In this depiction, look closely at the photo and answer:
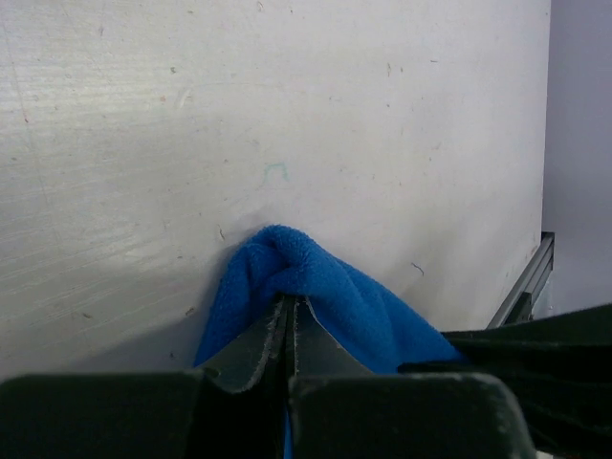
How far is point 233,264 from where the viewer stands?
0.451ft

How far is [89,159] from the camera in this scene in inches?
4.01

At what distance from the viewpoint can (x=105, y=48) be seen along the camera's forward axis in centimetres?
10.2

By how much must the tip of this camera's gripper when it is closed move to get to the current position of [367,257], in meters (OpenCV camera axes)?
(0.040, -0.010, 0.065)

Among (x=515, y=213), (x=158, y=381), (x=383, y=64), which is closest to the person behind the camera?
(x=158, y=381)

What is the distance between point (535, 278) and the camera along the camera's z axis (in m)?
0.578

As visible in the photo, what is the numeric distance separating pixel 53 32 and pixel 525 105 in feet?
1.649

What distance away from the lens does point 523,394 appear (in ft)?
0.536

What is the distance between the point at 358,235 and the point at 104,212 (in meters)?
0.129

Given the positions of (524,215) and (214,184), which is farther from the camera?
(524,215)

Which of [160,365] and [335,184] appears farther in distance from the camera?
[335,184]

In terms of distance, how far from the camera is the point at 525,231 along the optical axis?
520 millimetres

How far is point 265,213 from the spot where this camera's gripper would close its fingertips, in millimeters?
34

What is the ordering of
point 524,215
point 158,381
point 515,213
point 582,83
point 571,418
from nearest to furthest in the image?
1. point 158,381
2. point 571,418
3. point 515,213
4. point 524,215
5. point 582,83

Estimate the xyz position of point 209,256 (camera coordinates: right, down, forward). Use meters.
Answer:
(-0.037, 0.009, 0.134)

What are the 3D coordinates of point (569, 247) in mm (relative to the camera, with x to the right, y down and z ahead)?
(454, 26, 651)

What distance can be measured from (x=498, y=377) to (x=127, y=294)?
0.537 feet

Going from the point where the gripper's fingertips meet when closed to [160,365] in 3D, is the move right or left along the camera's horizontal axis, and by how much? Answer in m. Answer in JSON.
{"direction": "left", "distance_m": 0.042}

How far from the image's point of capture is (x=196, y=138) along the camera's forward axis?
125mm

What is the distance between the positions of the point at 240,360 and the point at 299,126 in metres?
0.111

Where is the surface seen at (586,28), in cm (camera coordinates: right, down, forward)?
(39.8, -29.6, 53.5)

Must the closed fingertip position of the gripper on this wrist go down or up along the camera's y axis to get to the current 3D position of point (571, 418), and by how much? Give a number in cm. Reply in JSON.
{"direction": "down", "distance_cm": 5.1}

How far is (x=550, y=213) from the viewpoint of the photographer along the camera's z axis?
65.1 centimetres

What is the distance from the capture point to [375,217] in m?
0.215

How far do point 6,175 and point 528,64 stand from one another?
53.1cm

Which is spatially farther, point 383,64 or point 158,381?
point 383,64

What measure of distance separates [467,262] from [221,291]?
27.2cm
